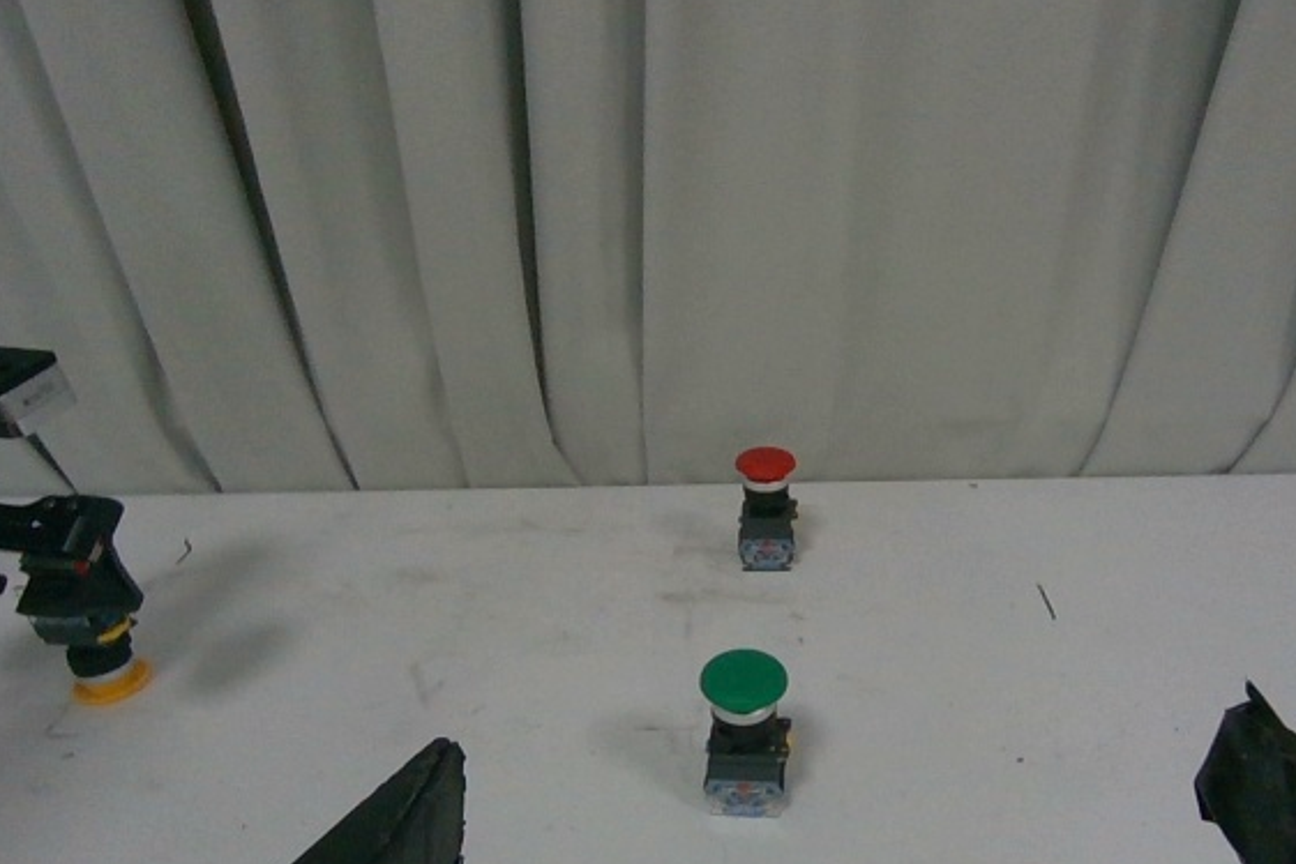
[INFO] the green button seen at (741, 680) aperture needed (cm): 3.9
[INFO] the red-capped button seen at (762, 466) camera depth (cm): 57.7
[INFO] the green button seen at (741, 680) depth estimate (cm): 41.1
